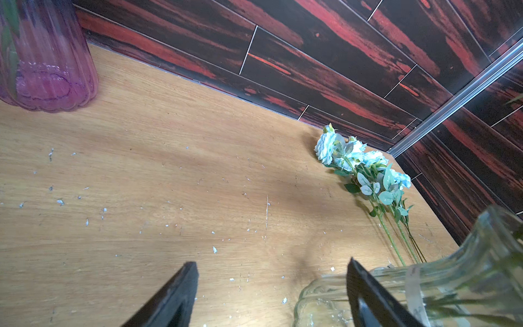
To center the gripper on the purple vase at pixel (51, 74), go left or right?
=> Left
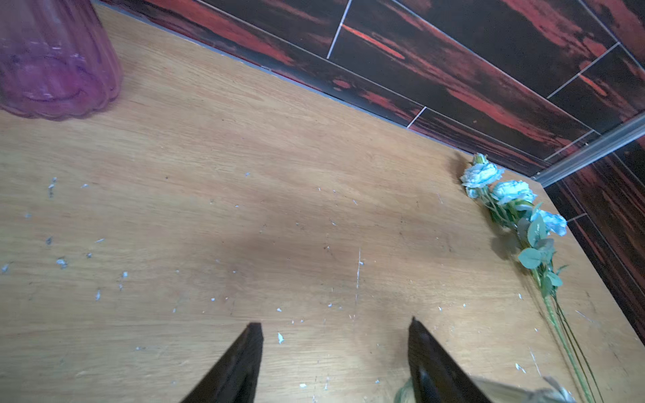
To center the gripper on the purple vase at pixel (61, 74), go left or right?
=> Left
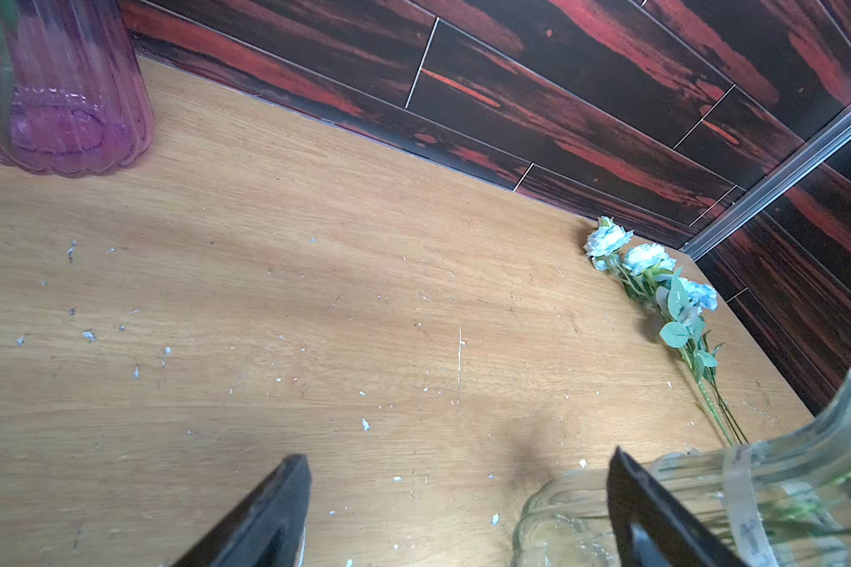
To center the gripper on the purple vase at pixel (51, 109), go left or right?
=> Left
